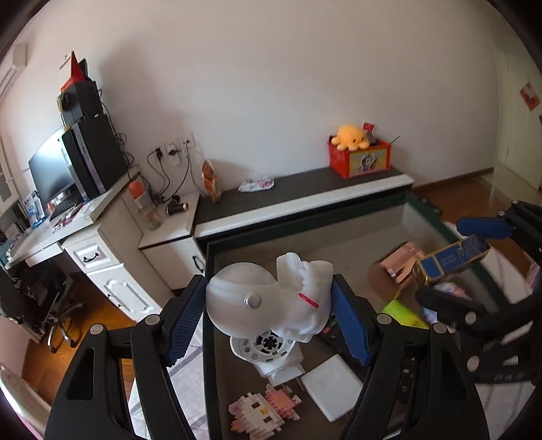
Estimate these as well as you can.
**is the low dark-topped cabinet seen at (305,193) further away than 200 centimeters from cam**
no

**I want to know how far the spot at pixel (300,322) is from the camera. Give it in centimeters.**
approximately 9 centimeters

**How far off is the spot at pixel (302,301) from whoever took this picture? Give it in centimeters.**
approximately 9 centimeters

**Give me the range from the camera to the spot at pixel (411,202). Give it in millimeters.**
approximately 236 millimeters

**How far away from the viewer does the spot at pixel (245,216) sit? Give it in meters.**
approximately 0.94 meters

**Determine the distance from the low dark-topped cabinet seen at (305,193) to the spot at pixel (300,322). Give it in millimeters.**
approximately 942 millimeters

